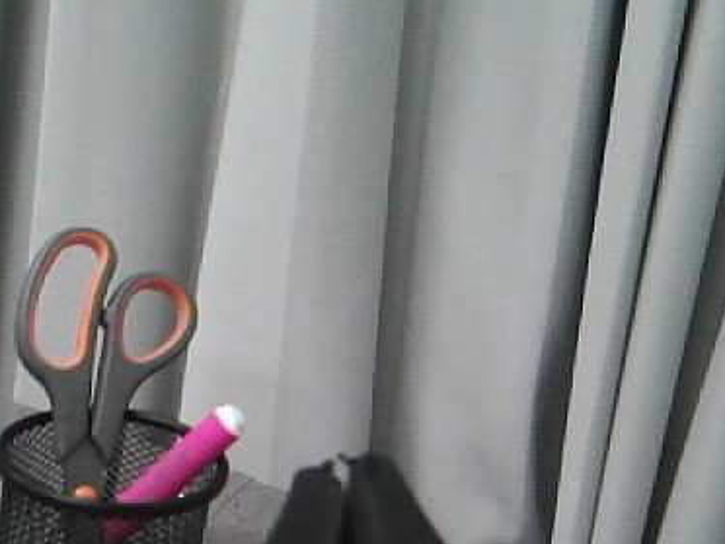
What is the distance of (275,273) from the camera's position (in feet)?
1.90

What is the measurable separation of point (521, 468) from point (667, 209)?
0.615ft

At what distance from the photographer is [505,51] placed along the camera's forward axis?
551mm

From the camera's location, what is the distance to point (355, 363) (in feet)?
1.93

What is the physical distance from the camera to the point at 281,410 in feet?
1.94

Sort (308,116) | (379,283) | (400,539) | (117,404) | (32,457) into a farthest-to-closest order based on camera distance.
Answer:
(379,283), (308,116), (117,404), (32,457), (400,539)

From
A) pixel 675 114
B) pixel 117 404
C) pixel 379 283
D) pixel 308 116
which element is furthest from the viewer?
pixel 379 283

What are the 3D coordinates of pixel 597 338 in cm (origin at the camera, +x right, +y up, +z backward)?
(13.2, -3.7, -54.0)

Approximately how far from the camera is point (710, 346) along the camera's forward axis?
1.780ft

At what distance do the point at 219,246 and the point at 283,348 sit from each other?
0.248 feet

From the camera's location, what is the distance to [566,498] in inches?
22.19

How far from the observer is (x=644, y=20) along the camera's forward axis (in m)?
0.50

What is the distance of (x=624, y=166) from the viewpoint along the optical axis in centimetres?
51.3

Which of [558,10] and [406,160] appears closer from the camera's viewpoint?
[558,10]

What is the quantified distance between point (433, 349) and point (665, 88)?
0.21 meters

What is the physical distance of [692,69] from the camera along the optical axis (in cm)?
49.5

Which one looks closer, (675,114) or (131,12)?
(675,114)

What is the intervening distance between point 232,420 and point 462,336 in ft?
0.79

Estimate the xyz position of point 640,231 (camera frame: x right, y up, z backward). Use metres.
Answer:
(0.150, 0.022, -0.519)

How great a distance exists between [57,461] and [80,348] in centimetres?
4.9

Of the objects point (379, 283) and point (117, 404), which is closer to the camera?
point (117, 404)

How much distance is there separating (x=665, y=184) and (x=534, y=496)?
0.21 m

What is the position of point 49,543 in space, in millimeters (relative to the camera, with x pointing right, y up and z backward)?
(-114, -99, -348)
